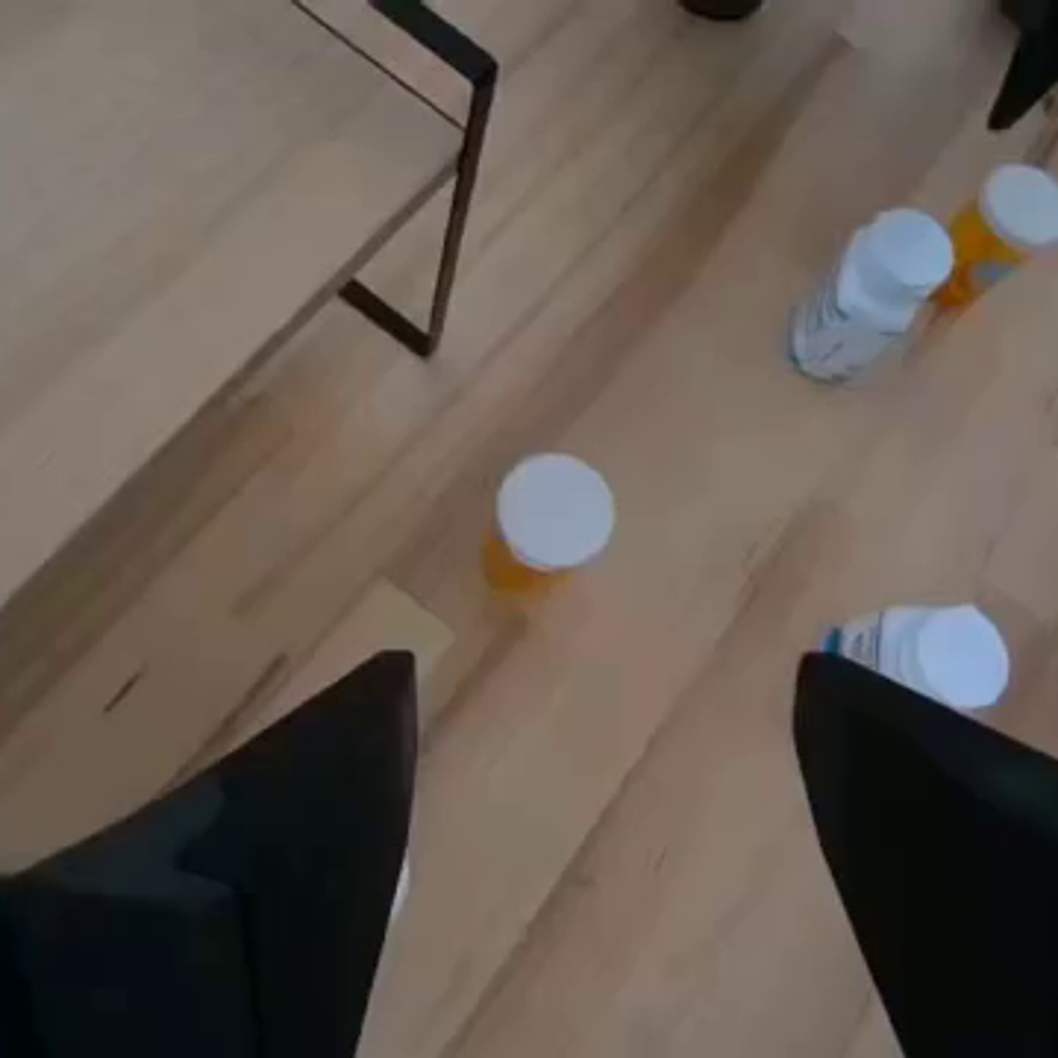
Can you estimate how wide the white bottle seen at [850, 324] actually is? Round it.
0.04 metres.
How wide is the white cap seen at [556, 495], for grasping purposes? Round it.
0.04 metres.
